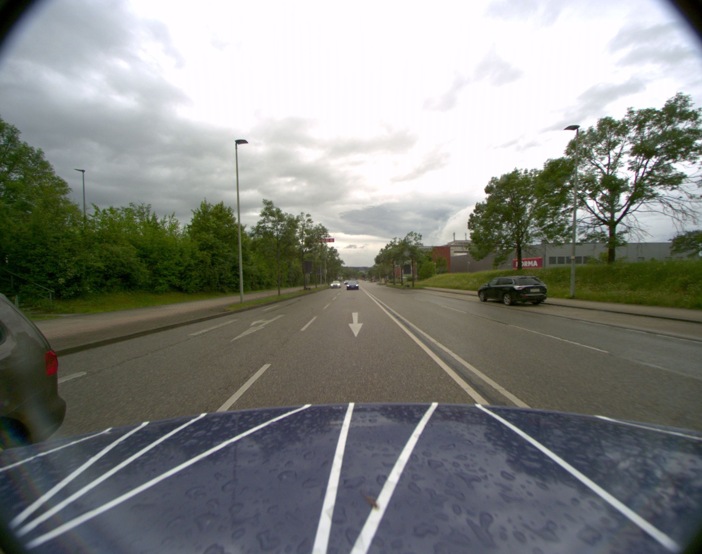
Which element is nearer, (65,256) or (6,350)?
(6,350)

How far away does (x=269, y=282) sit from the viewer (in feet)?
125

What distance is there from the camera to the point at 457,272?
4727 cm

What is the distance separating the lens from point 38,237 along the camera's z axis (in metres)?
11.8

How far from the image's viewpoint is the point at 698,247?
3645 cm

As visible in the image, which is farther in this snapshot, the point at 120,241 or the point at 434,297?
the point at 434,297

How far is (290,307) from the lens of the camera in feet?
50.1

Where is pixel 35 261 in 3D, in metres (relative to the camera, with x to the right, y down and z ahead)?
(-14.96, -0.85, 11.62)

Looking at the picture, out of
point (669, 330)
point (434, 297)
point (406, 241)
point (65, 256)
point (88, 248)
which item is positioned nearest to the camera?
point (669, 330)

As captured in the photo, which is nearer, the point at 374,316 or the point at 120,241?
the point at 374,316

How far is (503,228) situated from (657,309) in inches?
859

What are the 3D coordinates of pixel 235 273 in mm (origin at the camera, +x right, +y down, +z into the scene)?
(-13202, -724, 27888)

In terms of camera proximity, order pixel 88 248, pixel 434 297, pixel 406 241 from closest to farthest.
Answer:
1. pixel 88 248
2. pixel 434 297
3. pixel 406 241

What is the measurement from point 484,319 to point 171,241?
22098 mm

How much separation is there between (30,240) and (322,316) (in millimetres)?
14096

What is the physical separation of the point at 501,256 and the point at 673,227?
468 inches

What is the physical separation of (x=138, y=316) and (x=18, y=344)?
11856mm

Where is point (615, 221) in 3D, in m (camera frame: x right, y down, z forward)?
(19.53, -4.36, 18.31)

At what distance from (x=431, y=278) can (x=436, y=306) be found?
142ft

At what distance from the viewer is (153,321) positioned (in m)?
10.1

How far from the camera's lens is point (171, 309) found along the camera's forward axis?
1363 cm

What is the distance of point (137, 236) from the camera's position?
16.7 meters

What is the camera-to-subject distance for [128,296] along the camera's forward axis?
15980 mm
